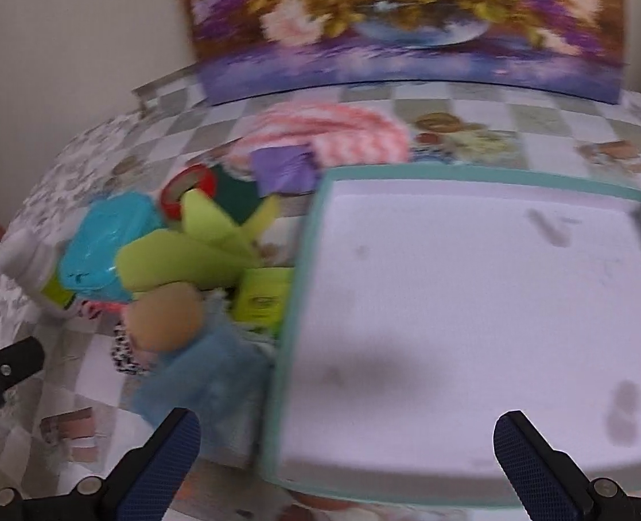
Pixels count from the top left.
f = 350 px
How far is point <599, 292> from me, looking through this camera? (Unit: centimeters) 19.5
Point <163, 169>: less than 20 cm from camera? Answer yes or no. no
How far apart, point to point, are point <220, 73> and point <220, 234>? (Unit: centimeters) 32.1
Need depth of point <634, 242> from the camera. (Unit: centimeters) 20.8
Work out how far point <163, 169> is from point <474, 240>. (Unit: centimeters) 37.3
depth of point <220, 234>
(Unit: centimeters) 26.3
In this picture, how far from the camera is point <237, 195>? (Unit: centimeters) 29.5
